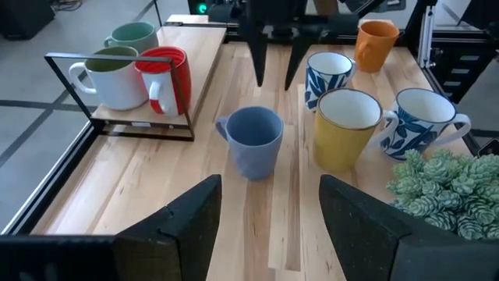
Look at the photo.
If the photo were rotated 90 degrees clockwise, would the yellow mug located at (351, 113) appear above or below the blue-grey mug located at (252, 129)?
below

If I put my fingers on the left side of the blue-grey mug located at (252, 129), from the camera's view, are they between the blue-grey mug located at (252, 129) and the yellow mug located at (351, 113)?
no

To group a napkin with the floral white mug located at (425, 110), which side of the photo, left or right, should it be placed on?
right

